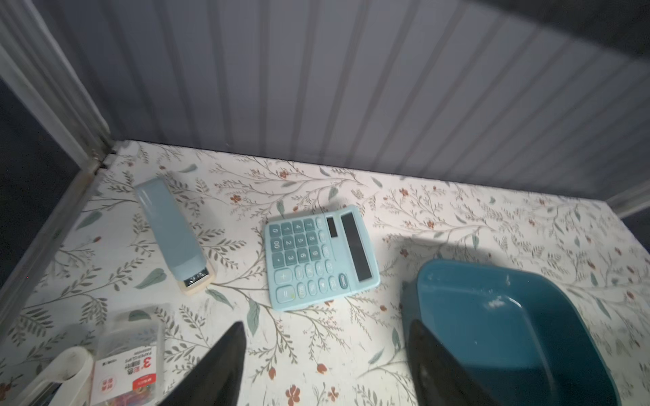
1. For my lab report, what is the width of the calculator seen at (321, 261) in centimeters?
14.6
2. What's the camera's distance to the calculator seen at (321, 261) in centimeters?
31.6
